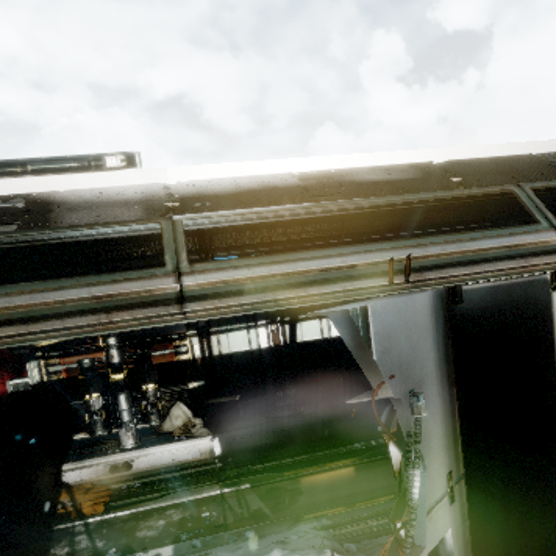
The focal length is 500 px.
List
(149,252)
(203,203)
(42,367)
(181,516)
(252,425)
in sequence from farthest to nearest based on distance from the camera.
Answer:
(42,367) → (252,425) → (149,252) → (181,516) → (203,203)

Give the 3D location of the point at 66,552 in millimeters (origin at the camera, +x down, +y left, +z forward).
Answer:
(3882, 2974, 6862)

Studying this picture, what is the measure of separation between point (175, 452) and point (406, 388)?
7.63m

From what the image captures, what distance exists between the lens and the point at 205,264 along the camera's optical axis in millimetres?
4305

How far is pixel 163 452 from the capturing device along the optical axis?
9.78 metres

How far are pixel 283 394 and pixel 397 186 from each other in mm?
6775

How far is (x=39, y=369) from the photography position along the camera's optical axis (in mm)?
11312

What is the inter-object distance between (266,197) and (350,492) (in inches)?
181

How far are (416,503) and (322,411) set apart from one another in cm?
760

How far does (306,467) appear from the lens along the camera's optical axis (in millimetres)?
8542

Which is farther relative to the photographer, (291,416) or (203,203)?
(291,416)

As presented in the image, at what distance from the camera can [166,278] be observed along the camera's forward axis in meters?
4.17

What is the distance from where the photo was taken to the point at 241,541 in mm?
6182

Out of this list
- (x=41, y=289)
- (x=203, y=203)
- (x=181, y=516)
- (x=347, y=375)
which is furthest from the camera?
(x=347, y=375)

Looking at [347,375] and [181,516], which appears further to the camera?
[347,375]

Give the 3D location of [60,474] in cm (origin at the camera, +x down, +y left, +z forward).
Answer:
(377, 412, 947)

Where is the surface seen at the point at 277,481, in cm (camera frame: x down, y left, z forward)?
(351, 1, 822)

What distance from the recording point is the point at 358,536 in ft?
19.5

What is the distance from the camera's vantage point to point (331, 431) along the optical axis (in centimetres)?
1012

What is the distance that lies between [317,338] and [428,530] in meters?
8.98

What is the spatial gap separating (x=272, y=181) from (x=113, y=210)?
75.7 inches

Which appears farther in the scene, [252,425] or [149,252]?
[252,425]

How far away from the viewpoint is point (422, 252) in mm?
4489
